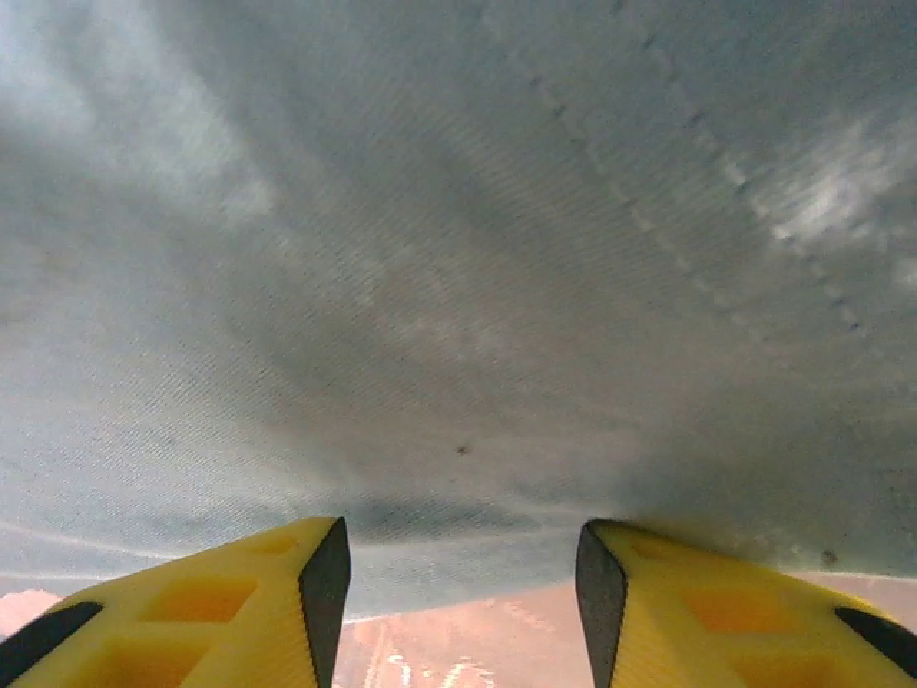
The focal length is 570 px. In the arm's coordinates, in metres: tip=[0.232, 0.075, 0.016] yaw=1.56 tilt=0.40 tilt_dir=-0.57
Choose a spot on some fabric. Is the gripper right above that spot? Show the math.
Fabric: pixel (473, 278)
Where the gripper would land: (468, 527)
Gap right in the image ≈ 0.000 m
Gap up in the image ≈ 0.055 m
Image right, in the arm's axes = (cos(yaw), sin(yaw)) = (cos(1.56), sin(1.56)) = (0.011, 1.000)
Image up, in the arm's axes = (-sin(yaw), cos(yaw)) = (-1.000, 0.011)
Move = gap right × image right + gap up × image up = 0.000 × (0.011, 1.000) + 0.055 × (-1.000, 0.011) = (-0.055, 0.001) m
New position = tip + move = (0.232, 0.075) + (-0.055, 0.001) = (0.177, 0.076) m
Distance to move = √((-0.055)² + 0.001²) = 0.055 m
Lined up (within 0.02 m)? 0.055 ≥ 0.02, so no
